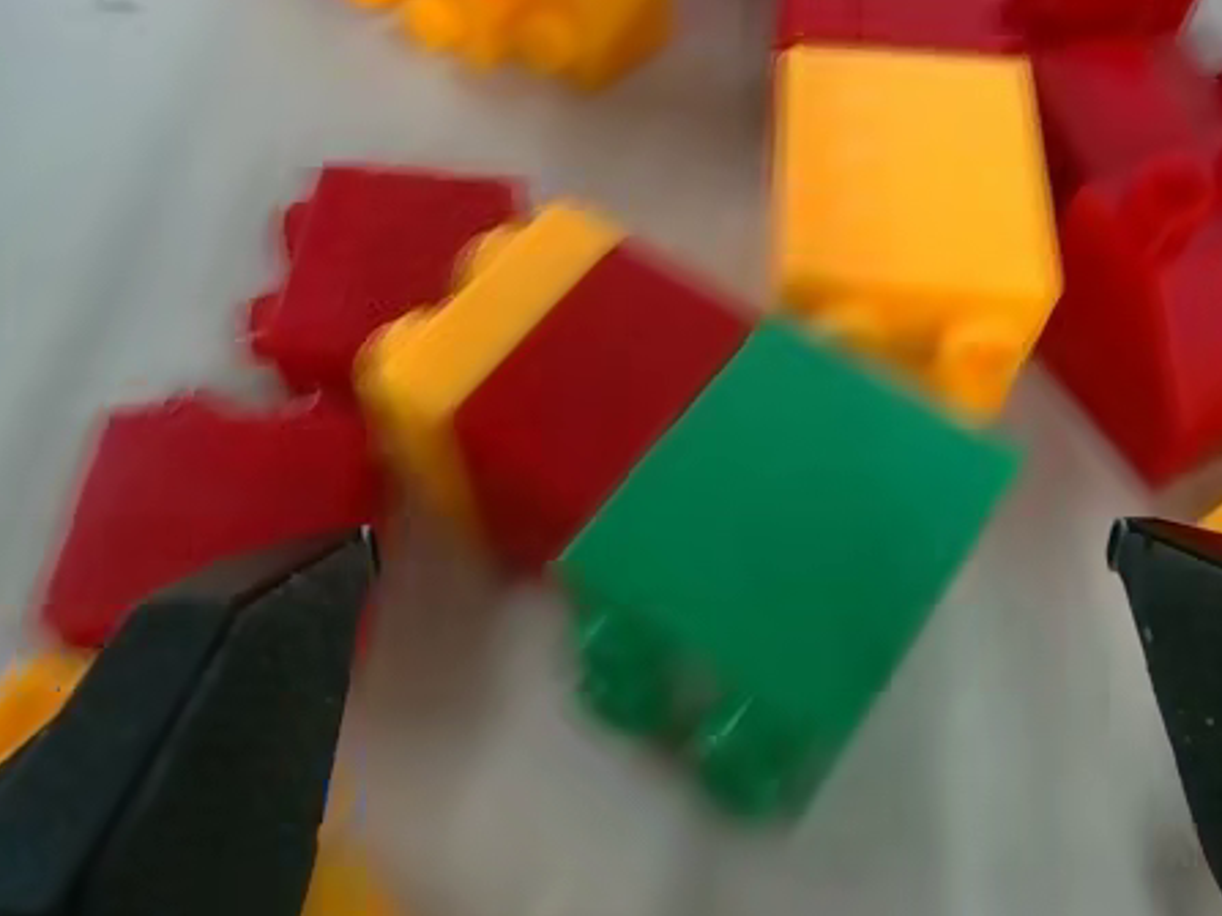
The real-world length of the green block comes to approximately 0.05 m.
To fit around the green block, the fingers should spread 0.03 m.
